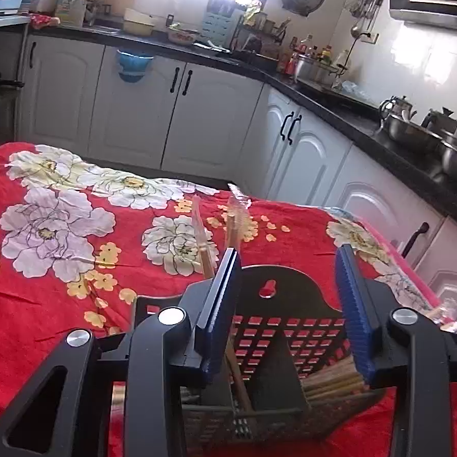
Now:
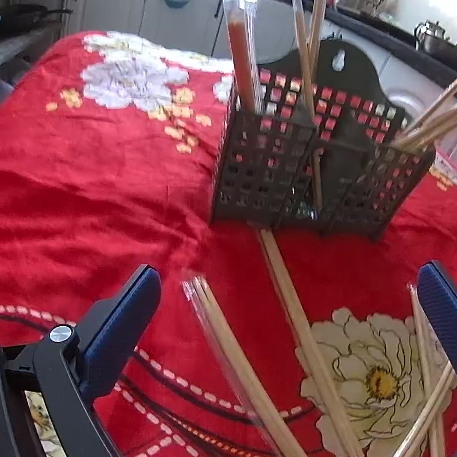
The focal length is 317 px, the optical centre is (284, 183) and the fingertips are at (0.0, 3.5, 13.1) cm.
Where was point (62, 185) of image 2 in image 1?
out of view
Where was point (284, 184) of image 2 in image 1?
[209, 431]
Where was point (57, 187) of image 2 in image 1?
out of view
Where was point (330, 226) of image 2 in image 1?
[270, 440]
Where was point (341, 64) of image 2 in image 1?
[271, 293]
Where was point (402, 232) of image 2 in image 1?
[352, 426]
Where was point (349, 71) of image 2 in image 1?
[282, 297]
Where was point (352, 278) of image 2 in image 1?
out of view
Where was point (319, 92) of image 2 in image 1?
[245, 322]
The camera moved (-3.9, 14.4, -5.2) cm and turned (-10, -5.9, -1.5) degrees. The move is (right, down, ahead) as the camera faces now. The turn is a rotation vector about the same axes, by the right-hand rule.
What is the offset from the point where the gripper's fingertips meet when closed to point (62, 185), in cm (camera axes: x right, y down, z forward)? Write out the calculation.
In image 1: out of view, so can't triangulate
Estimated depth ≈ 21.6 cm
Right of the camera ≈ -18.4 cm
Down from the camera ≈ 0.2 cm
Offset = (right, down, depth) − fingertips = (-18.4, 0.2, 21.6) − (0.0, 3.5, 13.1) = (-18.4, -3.3, 8.5) cm
Between the fingers? no
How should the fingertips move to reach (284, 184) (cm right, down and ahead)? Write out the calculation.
In image 1: (209, 431)
Lens distortion: too large to triangulate
Estimated depth ≈ 25.4 cm
Right of the camera = (x − centre x) × depth / focal length = (284 − 284) × 25.4 / 317 = 0.0 cm
Down from the camera = (y − centre y) × depth / focal length = (184 − 183) × 25.4 / 317 = 0.1 cm
Offset = (right, down, depth) − fingertips = (0.0, 0.1, 25.4) − (0.0, 3.5, 13.1) = (0.0, -3.4, 12.3) cm
Between the fingers? no
